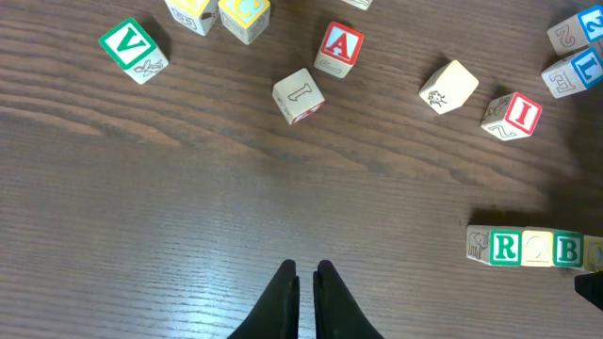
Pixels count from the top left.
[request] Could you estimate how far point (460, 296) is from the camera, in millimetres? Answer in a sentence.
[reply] Point (460, 296) sits 278 mm from the camera.
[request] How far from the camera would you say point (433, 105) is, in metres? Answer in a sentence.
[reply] Point (433, 105) sits 0.279 m from the camera.
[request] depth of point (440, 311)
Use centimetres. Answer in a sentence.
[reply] From the viewpoint of this photo, point (440, 311) is 27.5 cm away.
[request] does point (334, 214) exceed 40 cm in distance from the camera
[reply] No.
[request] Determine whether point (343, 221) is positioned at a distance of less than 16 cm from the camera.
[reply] No.
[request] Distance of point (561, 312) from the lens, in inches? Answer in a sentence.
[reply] From the lens, point (561, 312) is about 11.5 in away.
